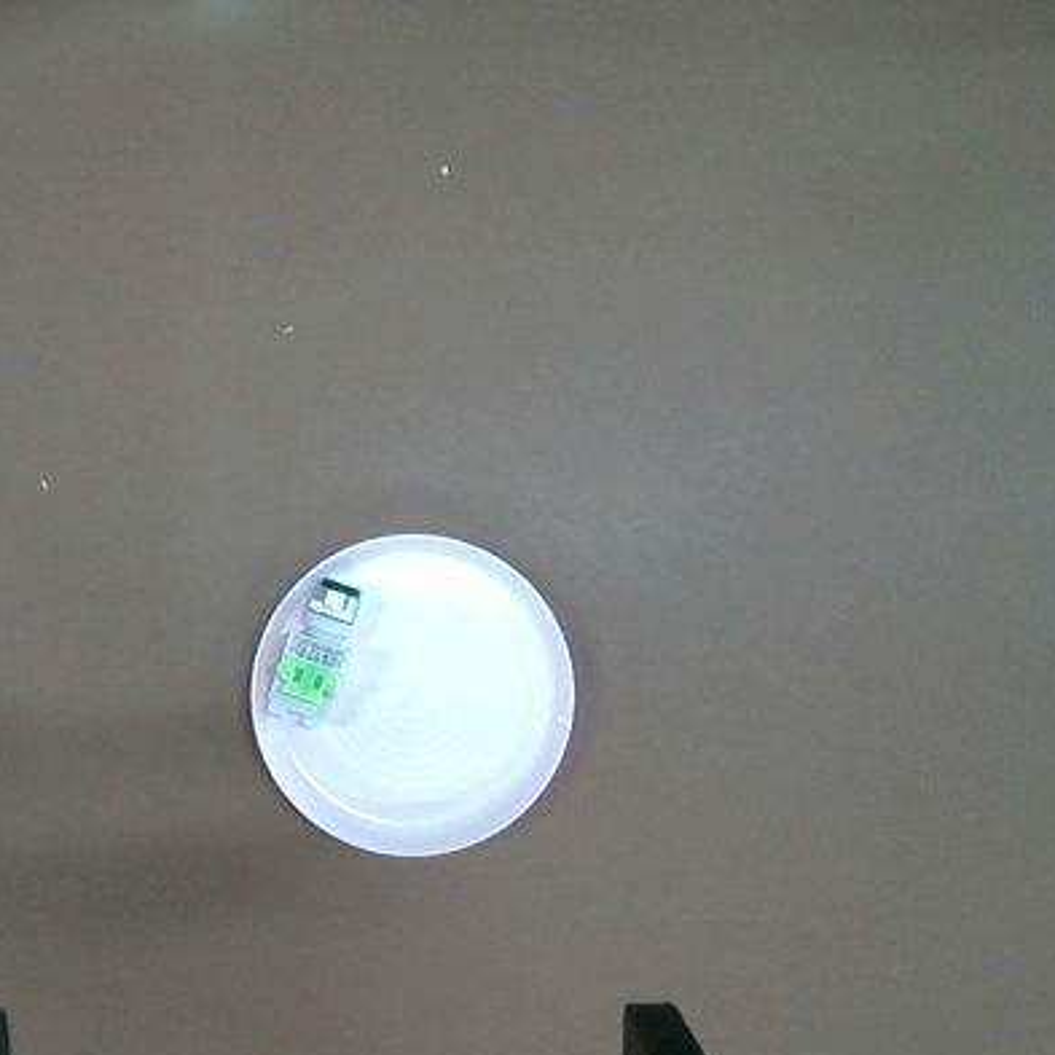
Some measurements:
[request] Judging by the image, how wide do you think the pink plate is?
(A) 37.9 centimetres (B) 18.6 centimetres (C) 4.5 centimetres (D) 9.1 centimetres
[reply] (B) 18.6 centimetres
[request] How far is the pink plate from where the picture was taken?
(A) 18.1 centimetres (B) 60.8 centimetres (C) 33.2 centimetres
[reply] (B) 60.8 centimetres
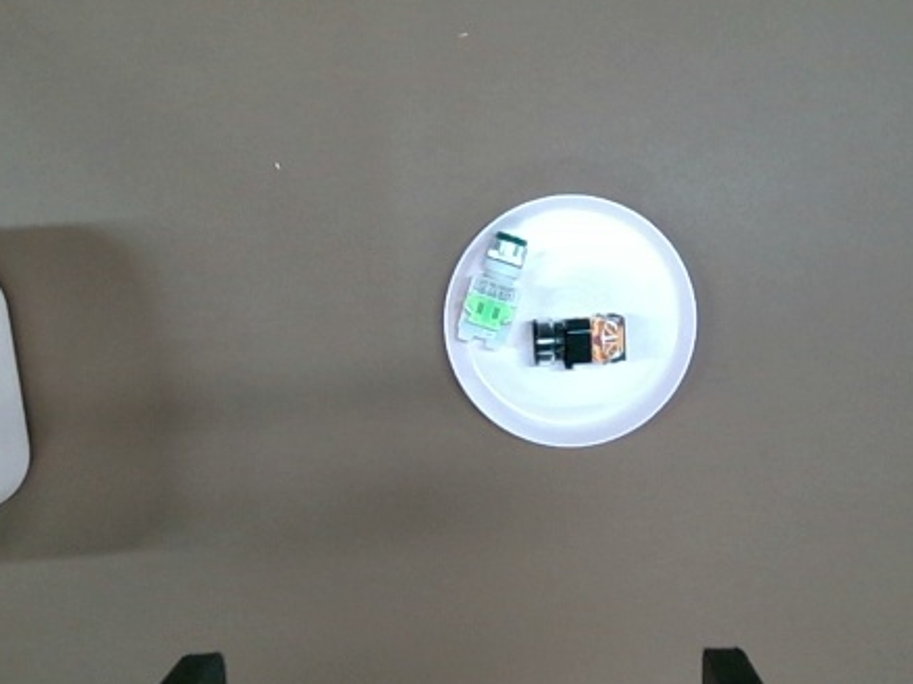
[request] Judging by the image, how wide do you think the pale pink plate is?
(A) 18.5 centimetres (B) 26.6 centimetres (C) 38.2 centimetres
[reply] (A) 18.5 centimetres
[request] How far is the orange switch from where the picture was taken?
(A) 107.3 centimetres (B) 32.1 centimetres (C) 58.7 centimetres
[reply] (C) 58.7 centimetres
